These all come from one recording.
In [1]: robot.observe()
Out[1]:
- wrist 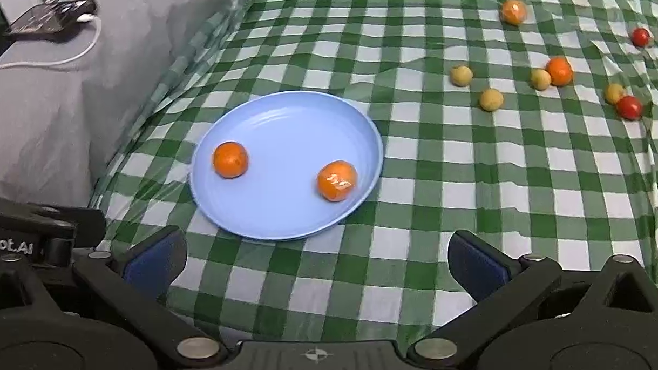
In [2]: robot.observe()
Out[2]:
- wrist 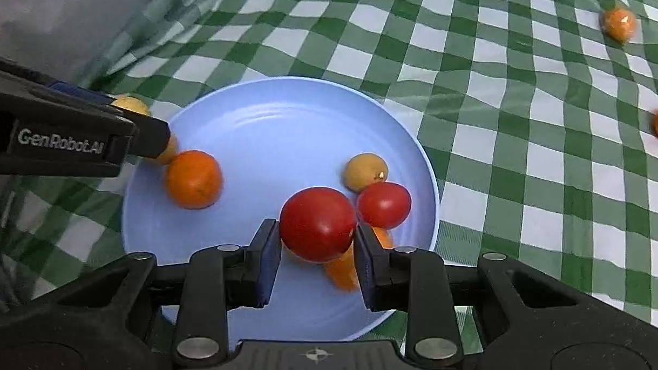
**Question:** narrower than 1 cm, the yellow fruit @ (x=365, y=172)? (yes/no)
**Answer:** No

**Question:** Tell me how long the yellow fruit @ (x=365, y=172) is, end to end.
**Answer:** Around 3.0 cm

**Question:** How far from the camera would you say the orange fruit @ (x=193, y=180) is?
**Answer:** Around 24.4 cm

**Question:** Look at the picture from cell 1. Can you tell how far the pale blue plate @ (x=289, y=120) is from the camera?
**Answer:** Around 46.8 cm

